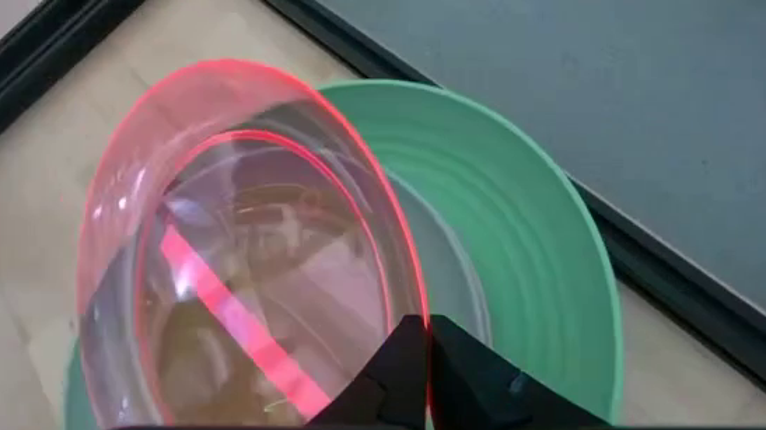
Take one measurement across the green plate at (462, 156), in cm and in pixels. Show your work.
Real size ≈ 16.2 cm
Opposite edges: (410, 83), (619, 396)
Size in pixels = √((619 - 410)² + (396 - 83)²) = 376 px
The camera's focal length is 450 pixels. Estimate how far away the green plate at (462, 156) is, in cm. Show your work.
Depth = focal length · real size / size in pixels = 450 · 16.2 / 376 = 19.4 cm
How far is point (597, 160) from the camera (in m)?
0.25
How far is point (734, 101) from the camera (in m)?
0.24
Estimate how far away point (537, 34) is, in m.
0.29
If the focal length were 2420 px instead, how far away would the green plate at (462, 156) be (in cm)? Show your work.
Depth = focal length · real size / size in pixels = 2420 · 16.2 / 376 = 104.3 cm
